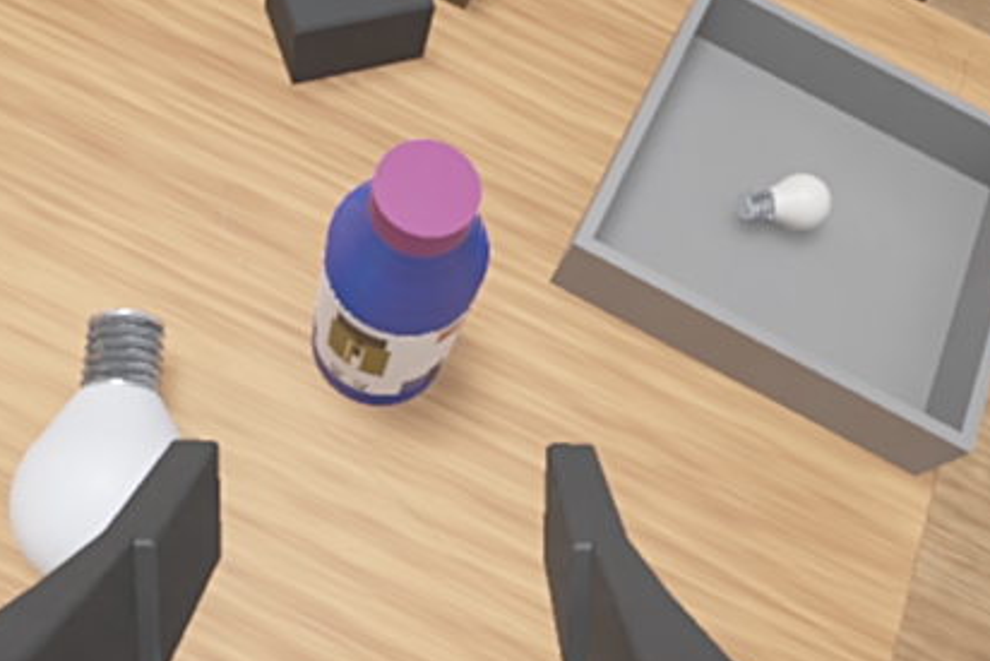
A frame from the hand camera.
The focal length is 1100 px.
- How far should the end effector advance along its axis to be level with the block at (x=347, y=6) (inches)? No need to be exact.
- That'd be 11 in.
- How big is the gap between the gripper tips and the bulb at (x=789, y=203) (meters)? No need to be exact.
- approx 0.32 m
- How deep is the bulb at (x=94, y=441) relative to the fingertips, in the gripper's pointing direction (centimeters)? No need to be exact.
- Still 15 cm.
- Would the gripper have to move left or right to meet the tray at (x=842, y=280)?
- Hmm, right.
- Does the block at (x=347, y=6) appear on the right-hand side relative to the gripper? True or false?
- false
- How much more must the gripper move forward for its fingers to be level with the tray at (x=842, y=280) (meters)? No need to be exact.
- 0.29 m or so.
